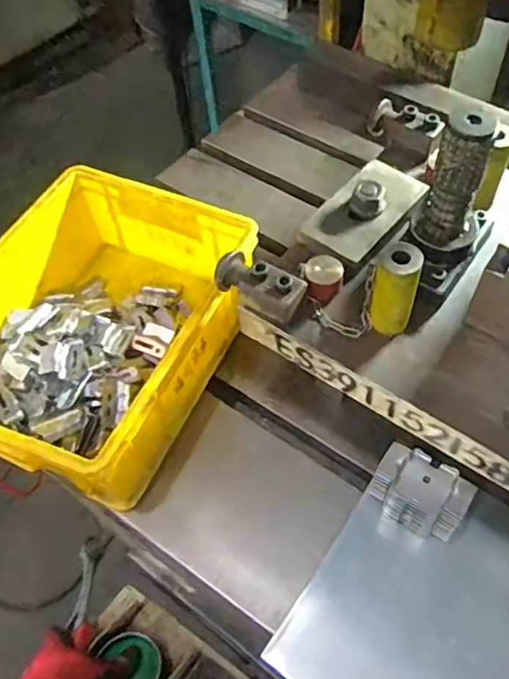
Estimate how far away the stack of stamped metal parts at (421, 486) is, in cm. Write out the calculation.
Edges: (376, 469), (464, 517)
Actual span ≈ 10.1 cm
Span in pixels = sqrt((464 - 376)^2 + (517 - 469)^2) = 100 px
Focal length ≈ 590 px
Distance from the camera = focal length * actual span / span in pixels = 590 * 10.1 / 100 = 59.6 cm
